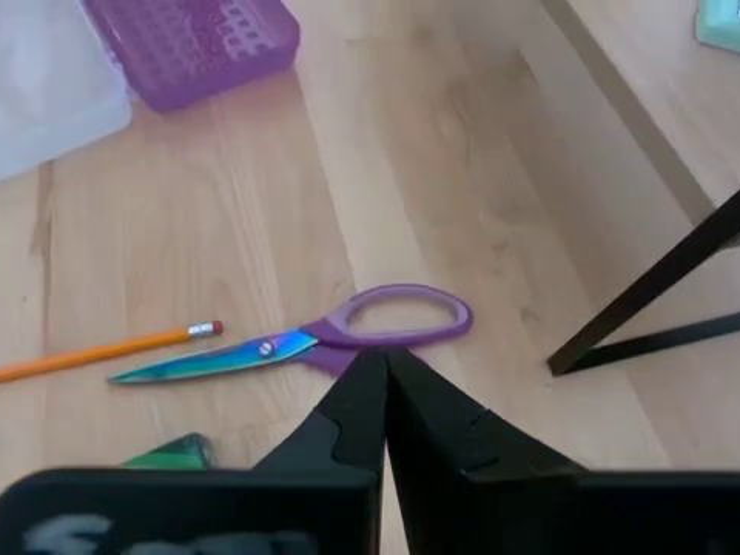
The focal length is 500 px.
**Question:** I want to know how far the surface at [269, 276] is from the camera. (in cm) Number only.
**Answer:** 30.6

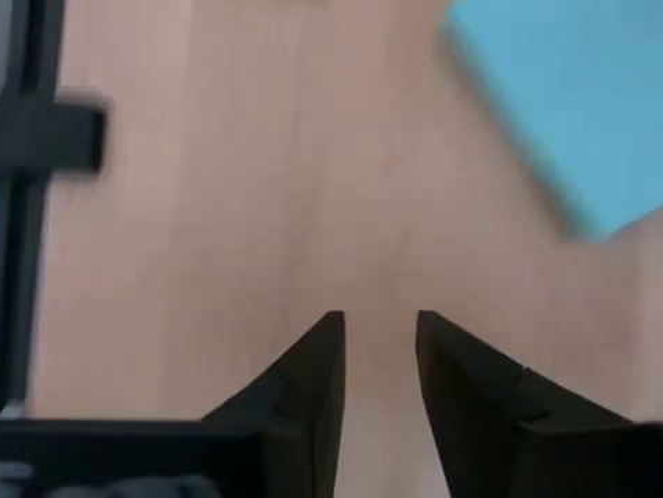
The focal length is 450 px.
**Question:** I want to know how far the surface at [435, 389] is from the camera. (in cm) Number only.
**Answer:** 9.0

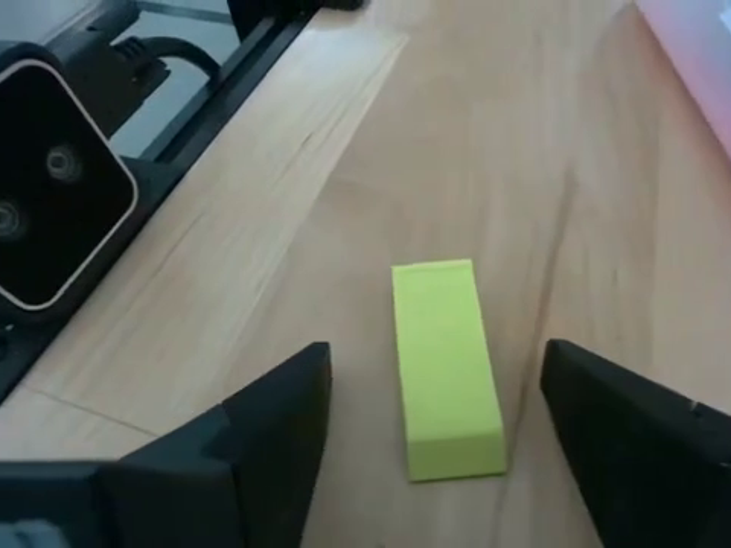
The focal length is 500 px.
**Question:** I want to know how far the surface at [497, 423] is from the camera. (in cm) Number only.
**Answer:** 8.7

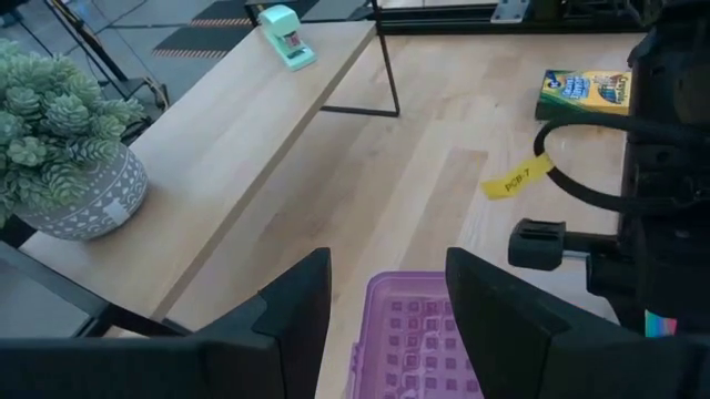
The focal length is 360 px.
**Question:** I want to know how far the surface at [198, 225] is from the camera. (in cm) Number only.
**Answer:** 28.5

